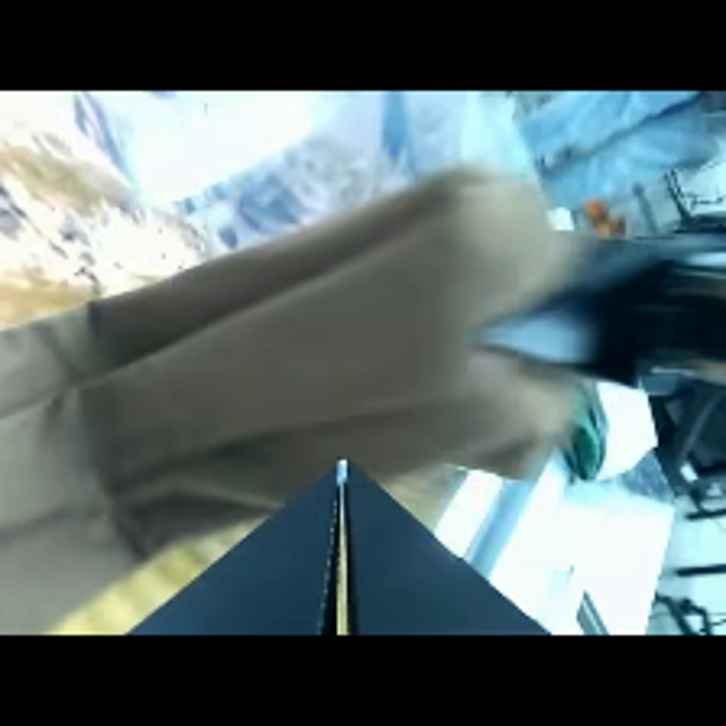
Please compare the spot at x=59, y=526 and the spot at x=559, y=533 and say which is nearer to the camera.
the spot at x=59, y=526

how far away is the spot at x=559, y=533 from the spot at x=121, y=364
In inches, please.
22.5 inches

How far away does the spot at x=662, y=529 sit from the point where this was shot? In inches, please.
43.3 inches

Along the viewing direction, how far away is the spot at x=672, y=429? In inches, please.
70.6 inches

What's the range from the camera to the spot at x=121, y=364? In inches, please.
18.6 inches

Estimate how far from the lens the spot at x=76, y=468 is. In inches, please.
17.6 inches

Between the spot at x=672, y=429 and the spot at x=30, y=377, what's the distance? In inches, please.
65.1 inches

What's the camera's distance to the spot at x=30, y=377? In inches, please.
17.2 inches

